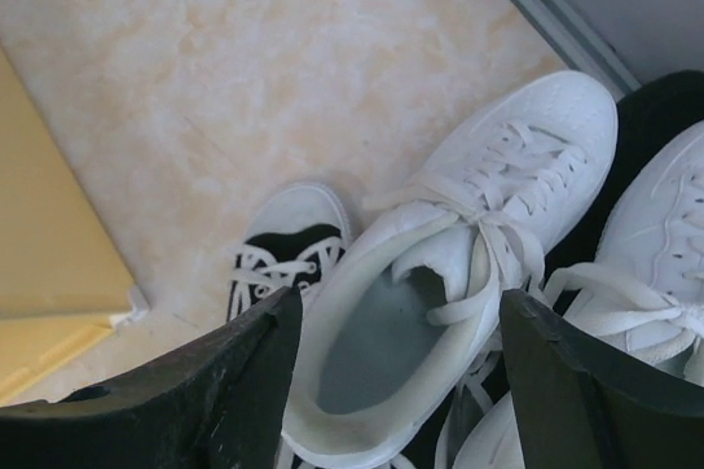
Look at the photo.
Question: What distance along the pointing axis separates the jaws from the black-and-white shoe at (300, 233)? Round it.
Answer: 15 centimeters

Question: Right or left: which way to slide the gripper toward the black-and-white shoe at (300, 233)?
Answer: Left

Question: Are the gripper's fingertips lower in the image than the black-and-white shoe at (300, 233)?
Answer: Yes

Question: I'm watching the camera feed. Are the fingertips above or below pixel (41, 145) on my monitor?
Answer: Below

